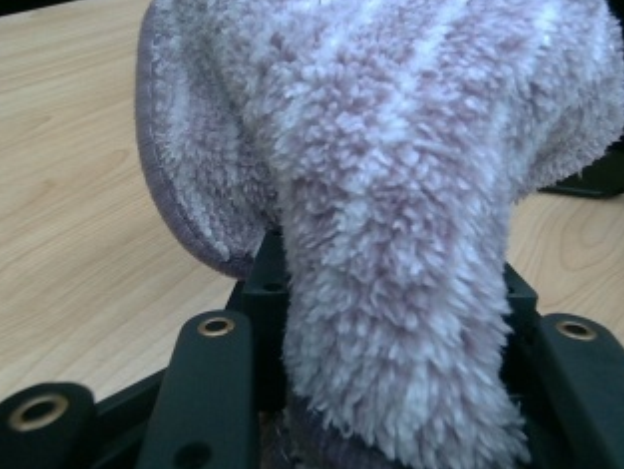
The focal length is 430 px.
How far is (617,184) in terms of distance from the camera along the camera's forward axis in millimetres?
234

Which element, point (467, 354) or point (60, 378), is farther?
point (60, 378)

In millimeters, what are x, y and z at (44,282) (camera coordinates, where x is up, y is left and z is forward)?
(-21, 116, 191)

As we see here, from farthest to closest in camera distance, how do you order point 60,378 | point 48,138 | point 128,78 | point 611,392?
point 128,78, point 48,138, point 60,378, point 611,392

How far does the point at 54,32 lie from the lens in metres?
0.356

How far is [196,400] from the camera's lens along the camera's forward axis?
5.6 centimetres

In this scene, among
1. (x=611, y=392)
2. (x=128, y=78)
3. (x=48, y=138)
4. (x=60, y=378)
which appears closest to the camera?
(x=611, y=392)

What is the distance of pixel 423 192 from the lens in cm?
6.3

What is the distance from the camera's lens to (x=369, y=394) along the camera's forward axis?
6.3cm

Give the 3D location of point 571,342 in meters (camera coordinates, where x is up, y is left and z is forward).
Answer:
(-0.016, -0.039, 0.064)

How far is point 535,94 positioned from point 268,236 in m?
0.061

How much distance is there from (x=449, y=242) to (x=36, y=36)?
408mm

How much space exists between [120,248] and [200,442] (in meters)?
0.174

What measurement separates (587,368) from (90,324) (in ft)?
0.575

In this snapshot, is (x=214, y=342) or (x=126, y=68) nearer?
(x=214, y=342)

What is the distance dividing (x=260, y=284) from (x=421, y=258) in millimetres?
32

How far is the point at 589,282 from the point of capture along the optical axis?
19.9 cm

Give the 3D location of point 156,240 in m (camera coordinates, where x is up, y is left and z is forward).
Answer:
(-0.003, 0.074, 0.208)

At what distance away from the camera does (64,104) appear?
286 mm

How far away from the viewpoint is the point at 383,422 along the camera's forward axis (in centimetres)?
6.2

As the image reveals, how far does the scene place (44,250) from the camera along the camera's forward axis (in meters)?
0.203

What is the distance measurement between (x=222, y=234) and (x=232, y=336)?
3.9 centimetres

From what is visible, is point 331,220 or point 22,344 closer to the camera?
point 331,220
